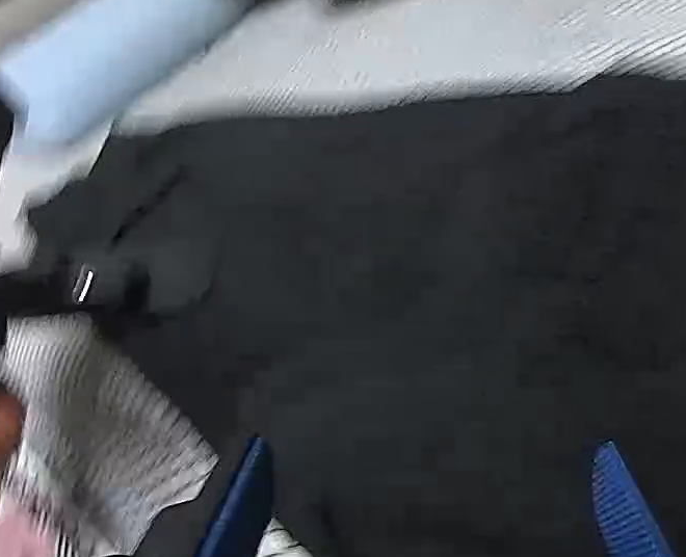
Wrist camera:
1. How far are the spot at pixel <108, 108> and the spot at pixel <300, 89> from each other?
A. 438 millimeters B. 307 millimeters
A
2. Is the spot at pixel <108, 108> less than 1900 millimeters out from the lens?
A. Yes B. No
A
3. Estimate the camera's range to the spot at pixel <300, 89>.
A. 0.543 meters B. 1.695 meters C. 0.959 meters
A
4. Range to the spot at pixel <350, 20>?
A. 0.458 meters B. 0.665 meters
B
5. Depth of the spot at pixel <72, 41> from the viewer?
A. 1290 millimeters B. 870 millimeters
B
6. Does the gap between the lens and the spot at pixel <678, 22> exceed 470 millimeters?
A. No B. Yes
A
